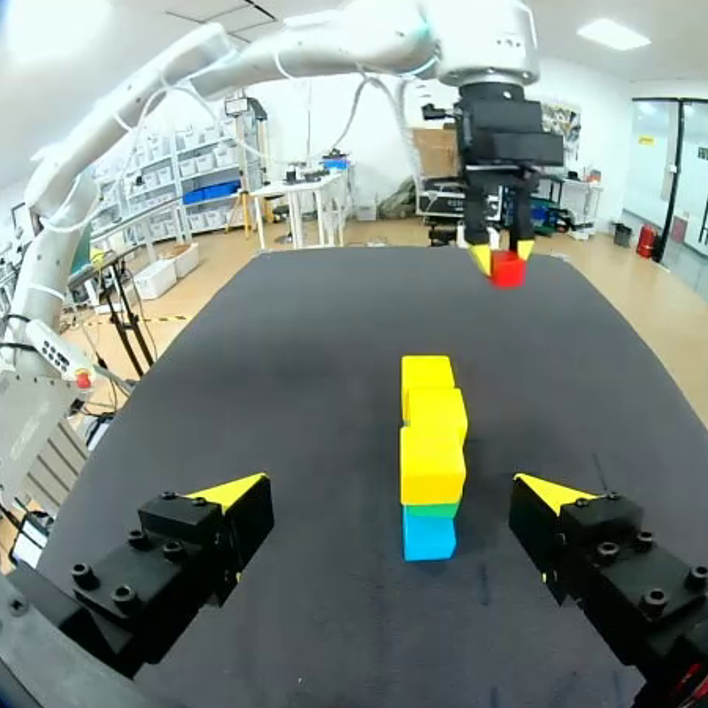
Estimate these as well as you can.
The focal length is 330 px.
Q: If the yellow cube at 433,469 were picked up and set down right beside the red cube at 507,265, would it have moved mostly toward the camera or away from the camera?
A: away from the camera
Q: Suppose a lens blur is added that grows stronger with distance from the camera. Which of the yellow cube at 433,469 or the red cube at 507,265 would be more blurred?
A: the red cube
